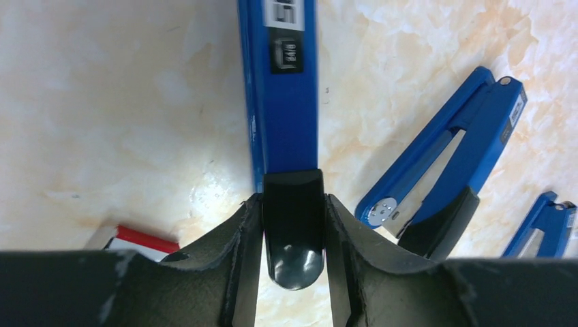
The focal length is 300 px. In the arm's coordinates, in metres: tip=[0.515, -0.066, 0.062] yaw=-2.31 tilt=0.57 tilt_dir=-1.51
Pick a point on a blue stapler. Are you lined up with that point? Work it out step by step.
Blue stapler: at (480, 112)
Spot straight below the gripper: (293, 201)
Offset right in the image ≈ 0.151 m
Offset up in the image ≈ 0.026 m
Image right, in the arm's axes = (cos(yaw), sin(yaw)) = (cos(-2.31), sin(-2.31)) = (-0.674, -0.739)
Image up, in the arm's axes = (-sin(yaw), cos(yaw)) = (0.739, -0.674)
Move = offset right × image right + offset up × image up = 0.151 × (-0.674, -0.739) + 0.026 × (0.739, -0.674) = (-0.083, -0.129) m
New position = tip + move = (0.515, -0.066) + (-0.083, -0.129) = (0.432, -0.195) m
Distance to move = √((-0.083)² + (-0.129)²) = 0.153 m
Lined up (within 0.02 m)? 0.153 ≥ 0.02, so no
